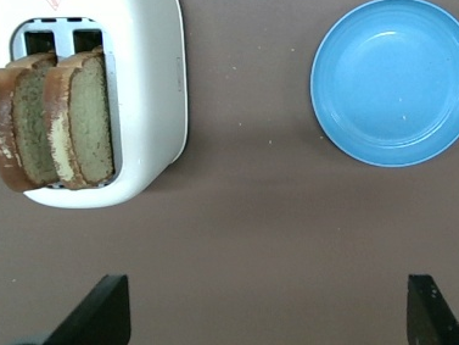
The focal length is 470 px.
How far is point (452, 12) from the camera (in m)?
0.56
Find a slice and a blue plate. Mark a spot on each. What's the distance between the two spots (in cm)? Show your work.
Slice: pixel (16, 85), depth: about 35.2 cm
Blue plate: pixel (395, 85), depth: about 56.4 cm
Gap across the image: about 32.6 cm
Depth gap = 56.4 - 35.2 = 21.2 cm
Straight-line distance = sqrt(gap across the image^2 + depth gap^2) = sqrt(32.6^2 + 21.2^2) = 38.9 cm
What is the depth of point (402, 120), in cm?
57.0
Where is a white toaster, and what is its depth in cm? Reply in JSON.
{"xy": [67, 6], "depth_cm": 39.4}
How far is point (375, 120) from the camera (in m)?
0.57
